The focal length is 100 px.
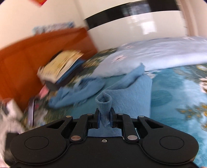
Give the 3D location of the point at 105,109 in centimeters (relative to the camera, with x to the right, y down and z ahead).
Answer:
(0.0, 2.9, 11.9)

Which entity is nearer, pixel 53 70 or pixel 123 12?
pixel 53 70

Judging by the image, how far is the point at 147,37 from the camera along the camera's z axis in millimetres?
1584

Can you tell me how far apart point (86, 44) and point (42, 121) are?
4.706 feet

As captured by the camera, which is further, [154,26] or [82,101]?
[154,26]

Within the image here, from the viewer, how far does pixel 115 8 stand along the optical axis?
4.751ft

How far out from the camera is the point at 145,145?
4.7 centimetres

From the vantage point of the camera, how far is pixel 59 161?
3.5 cm

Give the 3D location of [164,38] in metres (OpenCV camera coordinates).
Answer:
(0.857, -0.700, 1.082)

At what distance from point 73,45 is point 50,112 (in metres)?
1.05

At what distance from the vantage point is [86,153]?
4.3cm

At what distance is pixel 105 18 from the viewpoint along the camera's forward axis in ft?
5.36

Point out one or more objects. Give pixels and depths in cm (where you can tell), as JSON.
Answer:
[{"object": "light blue fleecy cloth", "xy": [137, 95]}, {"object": "teal patterned bed", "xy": [181, 93], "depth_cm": 27.4}]

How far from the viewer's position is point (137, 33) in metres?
1.60

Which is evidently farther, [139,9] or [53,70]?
[139,9]

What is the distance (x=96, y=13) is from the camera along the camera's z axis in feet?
5.27

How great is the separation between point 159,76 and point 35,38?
114.5 centimetres

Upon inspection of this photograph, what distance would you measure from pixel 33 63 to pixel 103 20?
1.64 metres
